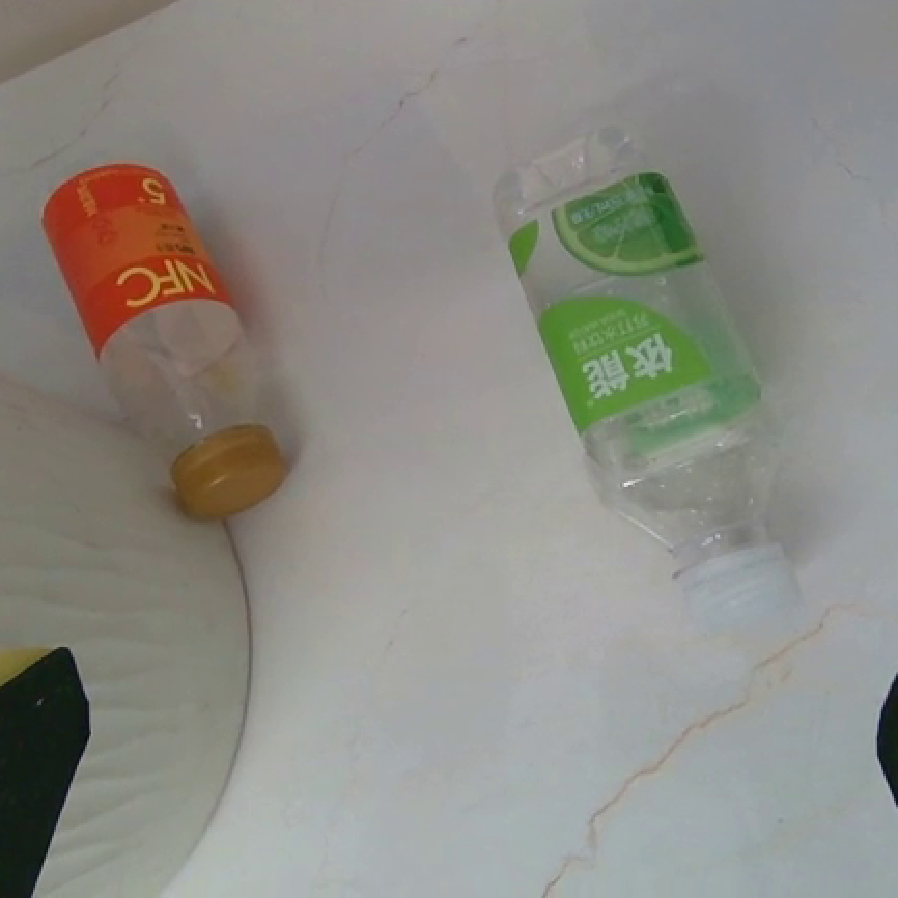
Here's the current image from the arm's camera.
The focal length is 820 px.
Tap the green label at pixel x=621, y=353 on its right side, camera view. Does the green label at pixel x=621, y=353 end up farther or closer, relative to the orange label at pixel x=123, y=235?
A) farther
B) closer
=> B) closer
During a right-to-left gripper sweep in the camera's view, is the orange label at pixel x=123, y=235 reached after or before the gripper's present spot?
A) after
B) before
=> A) after
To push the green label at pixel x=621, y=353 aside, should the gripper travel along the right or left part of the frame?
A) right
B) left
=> A) right
